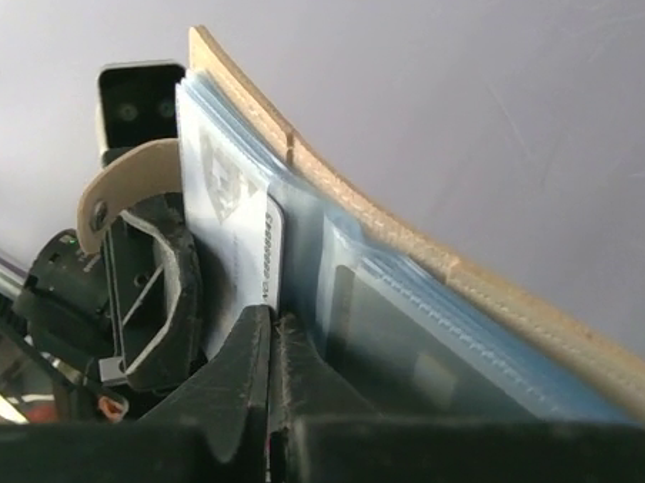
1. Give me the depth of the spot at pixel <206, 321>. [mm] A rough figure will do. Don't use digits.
One hundred eighty-seven millimetres
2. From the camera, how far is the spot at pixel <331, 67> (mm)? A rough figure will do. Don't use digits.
Five hundred seventy-eight millimetres
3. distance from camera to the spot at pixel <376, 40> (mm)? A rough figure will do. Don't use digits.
Five hundred sixty-three millimetres
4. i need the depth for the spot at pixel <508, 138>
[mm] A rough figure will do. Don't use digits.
Five hundred seventy-six millimetres
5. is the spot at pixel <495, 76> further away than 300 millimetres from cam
Yes
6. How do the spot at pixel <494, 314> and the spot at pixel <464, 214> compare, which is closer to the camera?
The spot at pixel <494, 314>
